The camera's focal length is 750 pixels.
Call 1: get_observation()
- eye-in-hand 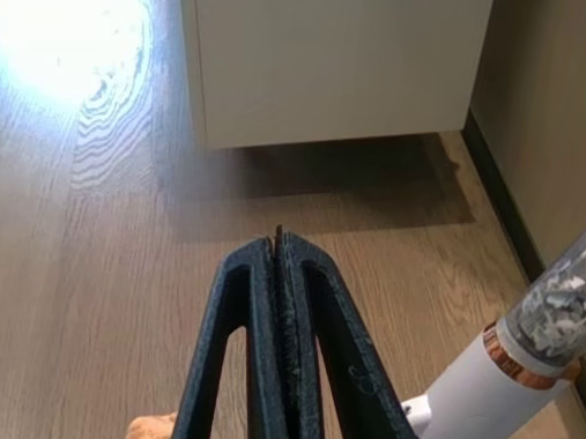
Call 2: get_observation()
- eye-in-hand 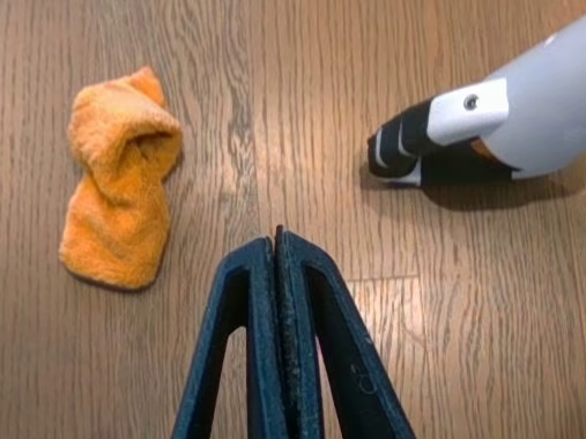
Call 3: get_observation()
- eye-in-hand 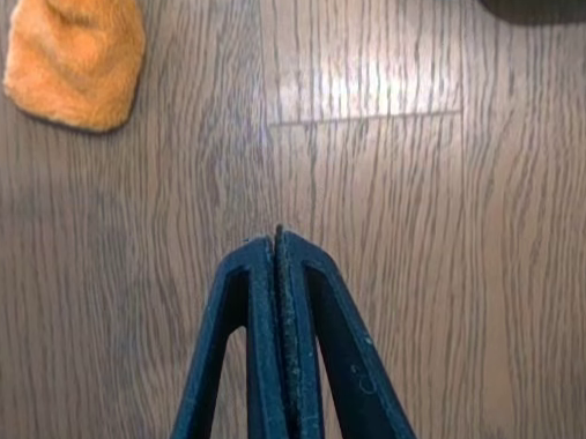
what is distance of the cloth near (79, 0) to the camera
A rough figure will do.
422 millimeters
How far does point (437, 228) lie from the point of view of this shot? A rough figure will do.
506 millimeters
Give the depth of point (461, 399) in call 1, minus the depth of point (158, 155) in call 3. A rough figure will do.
204 millimeters
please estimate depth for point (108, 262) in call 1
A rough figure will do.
1026 millimeters
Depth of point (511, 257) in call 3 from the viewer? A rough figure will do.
514 millimeters
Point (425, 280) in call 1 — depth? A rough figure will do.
1028 millimeters
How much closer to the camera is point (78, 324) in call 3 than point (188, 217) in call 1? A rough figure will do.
616 millimeters
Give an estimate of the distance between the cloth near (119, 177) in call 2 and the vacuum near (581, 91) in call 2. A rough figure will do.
322 millimeters
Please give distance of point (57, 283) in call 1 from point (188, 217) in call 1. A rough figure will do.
221 millimeters
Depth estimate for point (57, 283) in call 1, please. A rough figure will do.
992 millimeters
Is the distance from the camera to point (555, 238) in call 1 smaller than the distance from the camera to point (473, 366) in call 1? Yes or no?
No
